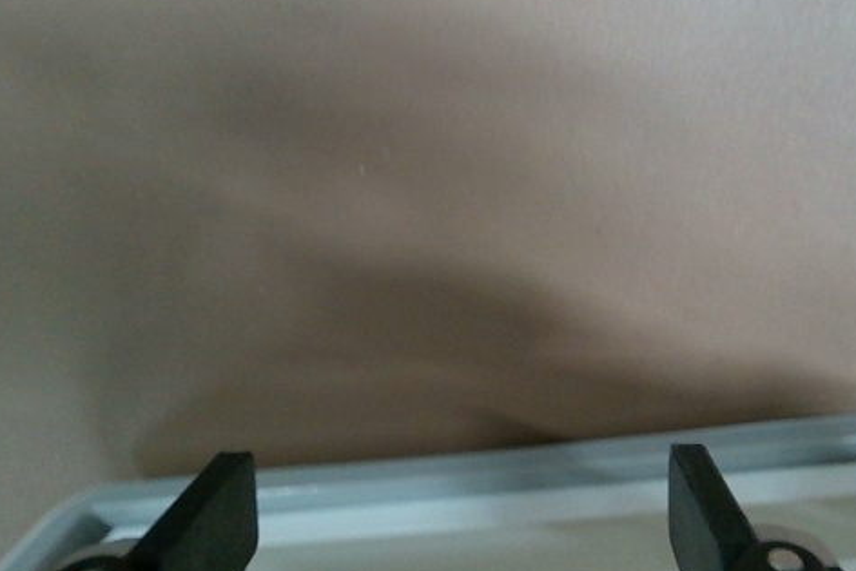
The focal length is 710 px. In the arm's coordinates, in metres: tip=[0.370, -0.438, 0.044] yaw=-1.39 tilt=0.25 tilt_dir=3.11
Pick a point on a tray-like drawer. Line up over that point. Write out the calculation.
Tray-like drawer: at (561, 477)
Going straight down, the gripper lands at: (485, 350)
Error right in the picture ≈ 0.023 m
Error up in the picture ≈ -0.033 m
Picture right, in the arm's axes = (cos(yaw), sin(yaw)) = (cos(-1.39), sin(-1.39)) = (0.180, -0.984)
Picture up, in the arm's axes = (-sin(yaw), cos(yaw)) = (0.984, 0.180)
Move = error right × picture right + error up × picture up = 0.023 × (0.180, -0.984) + (-0.033) × (0.984, 0.180) = (-0.028, -0.029) m
Goal = tip + move = (0.370, -0.438) + (-0.028, -0.029) = (0.342, -0.467) m
Distance to move = √((-0.028)² + (-0.029)²) = 0.040 m
Lined up before the move (within 0.02 m)? 0.040 ≥ 0.02, so no
